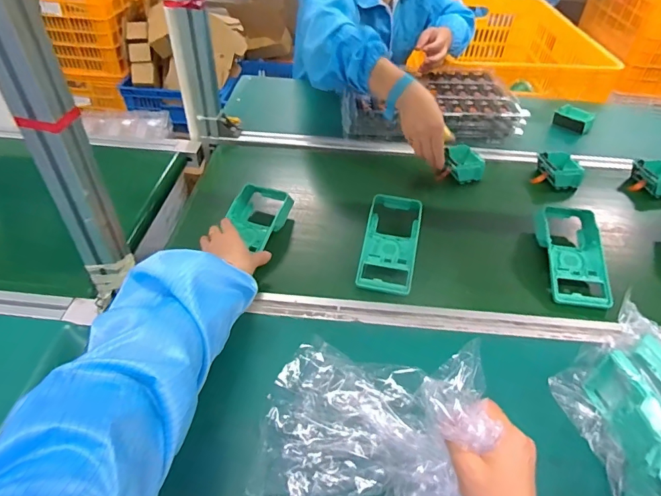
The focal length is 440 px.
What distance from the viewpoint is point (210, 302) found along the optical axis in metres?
0.443

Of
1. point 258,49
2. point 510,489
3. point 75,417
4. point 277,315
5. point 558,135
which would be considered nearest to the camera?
point 75,417

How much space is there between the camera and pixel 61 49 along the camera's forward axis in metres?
1.738

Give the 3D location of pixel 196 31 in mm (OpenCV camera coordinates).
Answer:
(-242, -391, 790)

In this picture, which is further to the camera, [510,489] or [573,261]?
[573,261]

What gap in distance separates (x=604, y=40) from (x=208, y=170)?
2211 millimetres

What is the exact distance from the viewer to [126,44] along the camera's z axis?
1.800 meters

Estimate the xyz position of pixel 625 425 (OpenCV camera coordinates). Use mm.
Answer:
(303, 182, 448)

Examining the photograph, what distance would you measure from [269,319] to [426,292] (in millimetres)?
232

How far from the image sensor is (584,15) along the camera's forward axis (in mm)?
2287

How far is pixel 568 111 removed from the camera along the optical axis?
1.025m

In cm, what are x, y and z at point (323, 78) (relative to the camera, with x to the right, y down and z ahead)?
(-1.4, -34.3, 88.8)

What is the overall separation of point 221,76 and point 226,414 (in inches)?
68.30

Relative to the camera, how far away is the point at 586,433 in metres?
0.487

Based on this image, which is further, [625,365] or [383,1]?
[383,1]

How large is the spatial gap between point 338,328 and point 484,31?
5.182 feet

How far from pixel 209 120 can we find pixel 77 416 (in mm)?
726

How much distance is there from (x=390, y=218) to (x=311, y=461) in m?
0.416

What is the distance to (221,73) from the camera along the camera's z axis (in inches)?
75.66

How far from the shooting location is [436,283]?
647 mm

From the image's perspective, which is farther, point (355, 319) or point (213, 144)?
point (213, 144)

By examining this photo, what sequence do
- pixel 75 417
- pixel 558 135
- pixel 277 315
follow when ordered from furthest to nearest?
1. pixel 558 135
2. pixel 277 315
3. pixel 75 417

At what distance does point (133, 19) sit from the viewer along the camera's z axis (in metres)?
1.866
